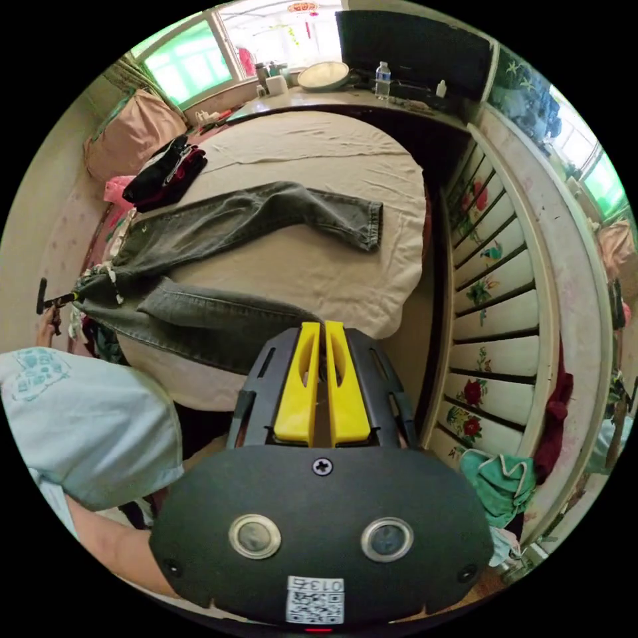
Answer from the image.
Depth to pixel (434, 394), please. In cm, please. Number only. 74.0
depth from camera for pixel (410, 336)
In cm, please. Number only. 101.7
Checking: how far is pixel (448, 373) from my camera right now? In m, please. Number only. 0.676
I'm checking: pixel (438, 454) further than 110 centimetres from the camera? Nope.
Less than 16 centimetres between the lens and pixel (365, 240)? Nope.
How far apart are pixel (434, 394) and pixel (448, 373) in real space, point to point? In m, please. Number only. 0.134
